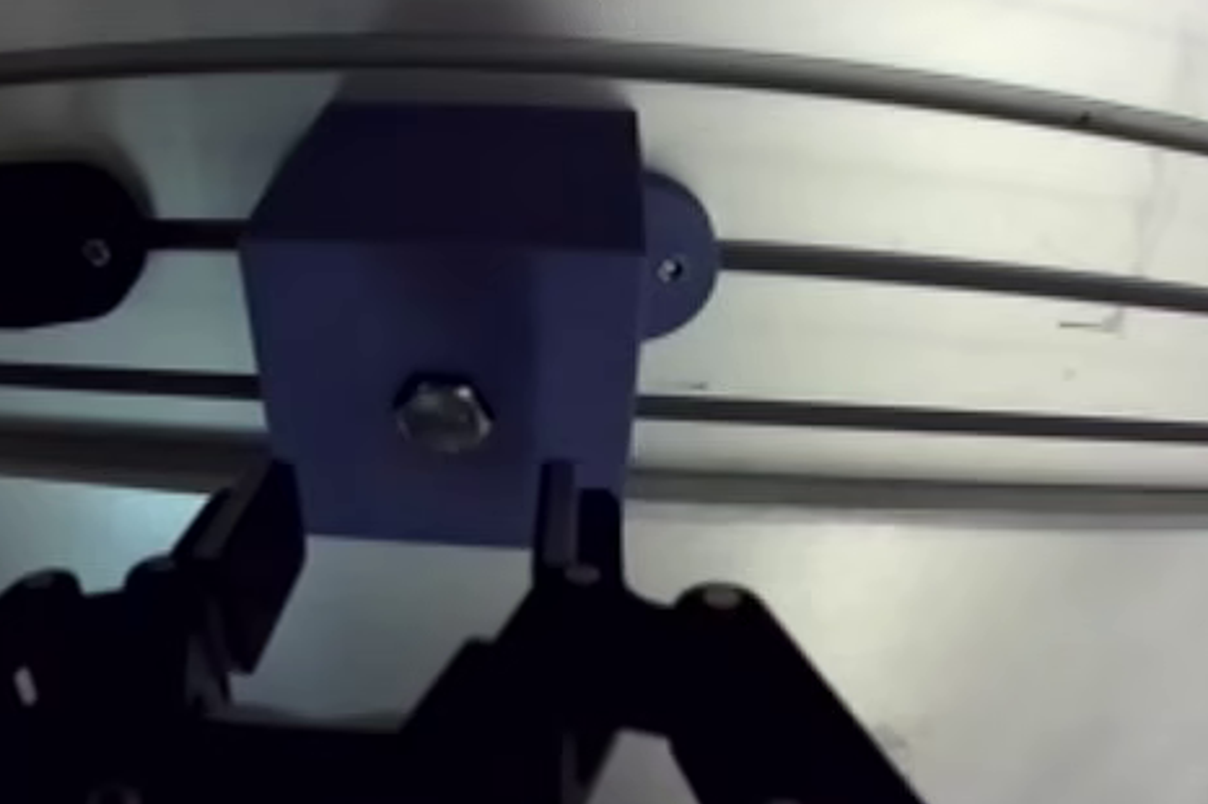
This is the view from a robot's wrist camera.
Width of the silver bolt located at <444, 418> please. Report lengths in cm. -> 1.8cm.
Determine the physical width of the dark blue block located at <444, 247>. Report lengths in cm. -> 7.3cm.
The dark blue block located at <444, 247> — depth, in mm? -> 173mm.
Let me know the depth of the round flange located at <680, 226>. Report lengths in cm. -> 23.6cm.
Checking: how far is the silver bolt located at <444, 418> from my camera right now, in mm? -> 192mm.
